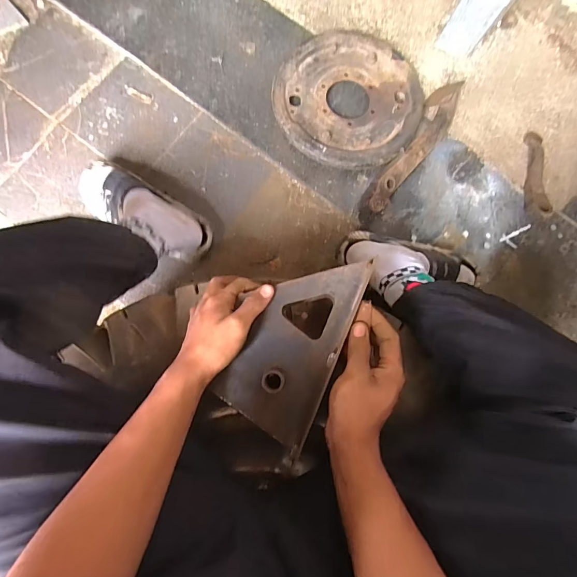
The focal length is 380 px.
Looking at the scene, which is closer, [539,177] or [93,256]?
[93,256]

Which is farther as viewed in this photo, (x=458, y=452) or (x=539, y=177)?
(x=539, y=177)

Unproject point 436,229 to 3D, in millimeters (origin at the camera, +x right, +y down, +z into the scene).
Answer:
(292, -117, 741)

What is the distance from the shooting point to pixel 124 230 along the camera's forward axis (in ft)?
1.670

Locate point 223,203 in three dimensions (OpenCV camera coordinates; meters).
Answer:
(-0.124, -0.162, 0.719)

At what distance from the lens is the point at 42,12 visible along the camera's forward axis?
72.0cm

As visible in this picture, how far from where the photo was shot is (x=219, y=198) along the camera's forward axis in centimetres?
71.9

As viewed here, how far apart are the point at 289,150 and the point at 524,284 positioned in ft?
1.748

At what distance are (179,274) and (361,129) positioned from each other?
0.449 m

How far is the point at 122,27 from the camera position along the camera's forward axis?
0.728 meters

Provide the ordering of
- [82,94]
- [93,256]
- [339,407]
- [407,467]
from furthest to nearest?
[82,94]
[93,256]
[407,467]
[339,407]

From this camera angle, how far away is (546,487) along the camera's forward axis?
345 millimetres

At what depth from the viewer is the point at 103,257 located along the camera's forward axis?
466 mm

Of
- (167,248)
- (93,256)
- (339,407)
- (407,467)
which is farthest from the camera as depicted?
(167,248)

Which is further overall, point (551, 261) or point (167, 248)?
point (551, 261)

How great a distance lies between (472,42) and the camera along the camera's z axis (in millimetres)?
716

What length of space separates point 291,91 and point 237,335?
1.805ft

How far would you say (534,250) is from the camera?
2.446 feet

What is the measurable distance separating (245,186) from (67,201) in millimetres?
328

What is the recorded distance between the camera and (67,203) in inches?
27.23

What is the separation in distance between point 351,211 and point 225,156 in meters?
0.267

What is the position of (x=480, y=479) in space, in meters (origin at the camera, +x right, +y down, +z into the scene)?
(0.191, 0.190, 0.374)

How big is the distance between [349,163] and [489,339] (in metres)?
0.423
